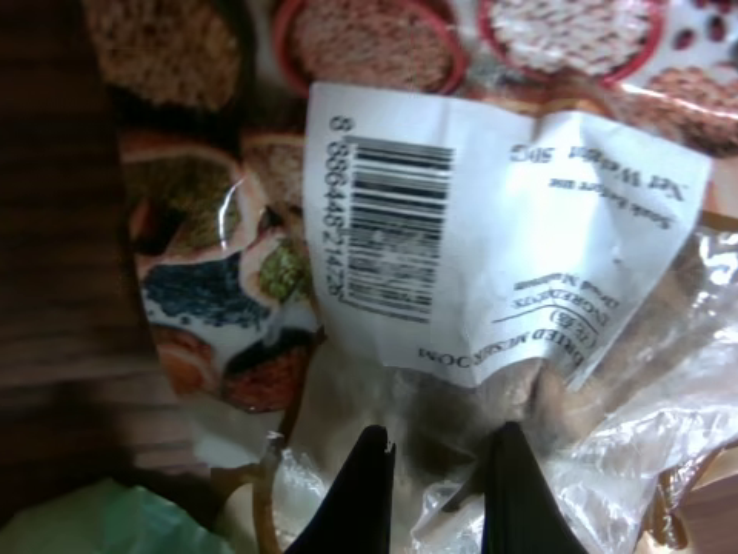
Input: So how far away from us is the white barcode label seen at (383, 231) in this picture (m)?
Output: In this image, the depth of the white barcode label seen at (383, 231) is roughly 0.067 metres.
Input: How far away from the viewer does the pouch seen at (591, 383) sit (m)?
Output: From the lens, the pouch seen at (591, 383) is about 0.084 metres away.
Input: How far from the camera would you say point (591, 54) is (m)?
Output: Looking through the camera, point (591, 54) is about 0.063 metres away.
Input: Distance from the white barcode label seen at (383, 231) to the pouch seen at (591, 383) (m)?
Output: Between the pouch seen at (591, 383) and the white barcode label seen at (383, 231), the distance is 0.047 metres.
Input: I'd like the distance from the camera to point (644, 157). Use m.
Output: From the viewpoint of this photo, point (644, 157) is 0.066 metres away.
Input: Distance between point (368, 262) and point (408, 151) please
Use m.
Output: Between point (368, 262) and point (408, 151), the distance is 0.016 metres.
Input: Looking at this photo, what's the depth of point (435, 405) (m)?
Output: Along the camera's viewing axis, point (435, 405) is 0.083 metres out.
